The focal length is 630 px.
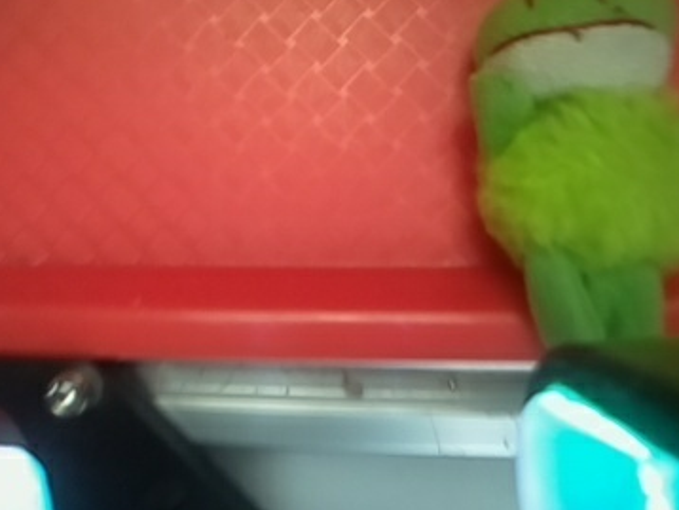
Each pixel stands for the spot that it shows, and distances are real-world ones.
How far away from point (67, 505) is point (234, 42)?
0.360ft

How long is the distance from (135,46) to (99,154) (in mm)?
26

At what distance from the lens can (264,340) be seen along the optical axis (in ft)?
0.421

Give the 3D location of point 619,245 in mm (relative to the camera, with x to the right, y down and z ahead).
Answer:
(51, -2, 117)

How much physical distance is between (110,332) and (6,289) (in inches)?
1.10

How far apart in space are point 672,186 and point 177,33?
10.7 centimetres

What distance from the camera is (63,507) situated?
0.134 m

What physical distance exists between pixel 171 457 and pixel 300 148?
0.240 feet

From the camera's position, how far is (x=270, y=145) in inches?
5.49

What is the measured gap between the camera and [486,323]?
12.9cm

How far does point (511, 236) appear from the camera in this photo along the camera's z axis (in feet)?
0.402

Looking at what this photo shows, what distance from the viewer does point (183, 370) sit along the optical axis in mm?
136

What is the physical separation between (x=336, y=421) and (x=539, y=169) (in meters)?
0.067

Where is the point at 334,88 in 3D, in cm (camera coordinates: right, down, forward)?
(-0.1, -3.7, 13.9)

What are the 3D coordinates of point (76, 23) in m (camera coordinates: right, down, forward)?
(-0.061, -0.054, 0.137)

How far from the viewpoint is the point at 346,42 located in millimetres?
138

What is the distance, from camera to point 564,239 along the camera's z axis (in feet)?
0.387

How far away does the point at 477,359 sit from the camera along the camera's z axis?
0.129m
